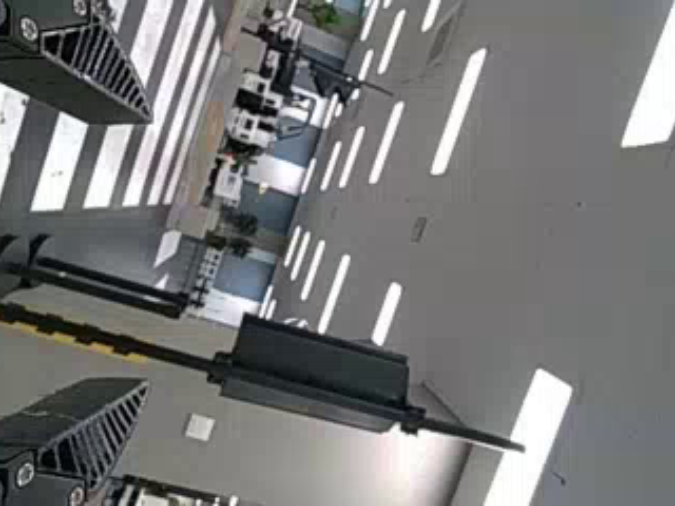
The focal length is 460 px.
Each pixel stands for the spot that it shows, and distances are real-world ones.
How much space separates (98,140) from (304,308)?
5618mm

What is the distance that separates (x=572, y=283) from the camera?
2.329 m

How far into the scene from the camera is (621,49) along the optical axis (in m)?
2.513

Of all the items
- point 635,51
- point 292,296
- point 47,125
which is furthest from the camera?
point 292,296

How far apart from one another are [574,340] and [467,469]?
3.236 feet

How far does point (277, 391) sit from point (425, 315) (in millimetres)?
2255

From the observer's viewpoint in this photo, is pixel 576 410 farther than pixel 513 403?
No

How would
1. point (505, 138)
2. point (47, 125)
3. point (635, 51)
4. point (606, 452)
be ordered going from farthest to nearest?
point (505, 138) > point (635, 51) > point (47, 125) > point (606, 452)

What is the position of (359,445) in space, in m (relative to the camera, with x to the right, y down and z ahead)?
(0.117, 1.054, 2.496)

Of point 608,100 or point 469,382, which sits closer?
point 608,100

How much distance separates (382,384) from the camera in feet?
5.917

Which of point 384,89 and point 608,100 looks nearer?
point 608,100

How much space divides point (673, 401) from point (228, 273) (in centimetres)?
1111.4

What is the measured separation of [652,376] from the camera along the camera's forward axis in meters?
1.783

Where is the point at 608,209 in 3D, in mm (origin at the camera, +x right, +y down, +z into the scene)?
(1307, -210, 2252)

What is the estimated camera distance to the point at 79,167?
8.735 ft

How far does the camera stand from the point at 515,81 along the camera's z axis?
351.5cm

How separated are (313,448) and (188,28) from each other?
3622 mm

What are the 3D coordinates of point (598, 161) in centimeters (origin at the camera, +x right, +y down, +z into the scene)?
(135.2, -47.9, 242.1)

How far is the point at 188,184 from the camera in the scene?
6420 mm

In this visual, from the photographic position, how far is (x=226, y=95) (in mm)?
6445

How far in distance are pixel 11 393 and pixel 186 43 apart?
3.273 meters

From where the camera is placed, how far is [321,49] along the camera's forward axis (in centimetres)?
1176.2
